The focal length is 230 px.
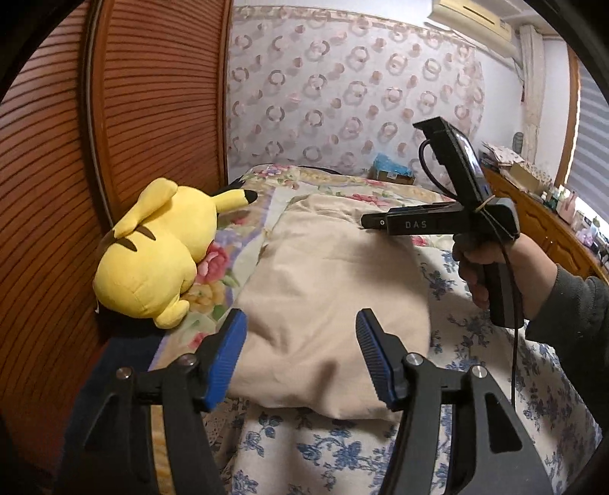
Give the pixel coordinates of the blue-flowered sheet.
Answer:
(341, 453)

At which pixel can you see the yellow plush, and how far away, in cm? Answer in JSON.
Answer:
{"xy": [152, 251], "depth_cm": 39.8}

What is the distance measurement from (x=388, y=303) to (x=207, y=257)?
484mm

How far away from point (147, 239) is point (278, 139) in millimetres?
1681

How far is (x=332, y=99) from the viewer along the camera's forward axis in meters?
1.569

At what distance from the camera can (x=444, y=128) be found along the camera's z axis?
15.4 centimetres

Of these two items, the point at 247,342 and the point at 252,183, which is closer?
the point at 247,342

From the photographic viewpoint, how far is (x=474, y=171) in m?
0.152

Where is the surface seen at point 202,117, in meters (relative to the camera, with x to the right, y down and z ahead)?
(-0.396, -0.538, 0.759)

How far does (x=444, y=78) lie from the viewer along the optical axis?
1.265 m

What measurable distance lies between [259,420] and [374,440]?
83 millimetres

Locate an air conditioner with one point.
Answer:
[476, 18]

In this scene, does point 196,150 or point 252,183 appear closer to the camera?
point 196,150

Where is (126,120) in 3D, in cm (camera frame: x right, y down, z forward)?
(-43.3, -32.8, 38.4)

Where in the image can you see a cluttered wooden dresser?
(539, 214)

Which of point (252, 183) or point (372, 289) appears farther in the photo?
point (252, 183)

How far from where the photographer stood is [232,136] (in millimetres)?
1809

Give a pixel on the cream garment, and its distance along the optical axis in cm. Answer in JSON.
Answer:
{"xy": [326, 289], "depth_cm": 18.1}

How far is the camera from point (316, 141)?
1.794 meters

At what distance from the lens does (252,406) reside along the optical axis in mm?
139

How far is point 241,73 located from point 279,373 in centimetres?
208.8

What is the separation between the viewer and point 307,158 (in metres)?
1.887
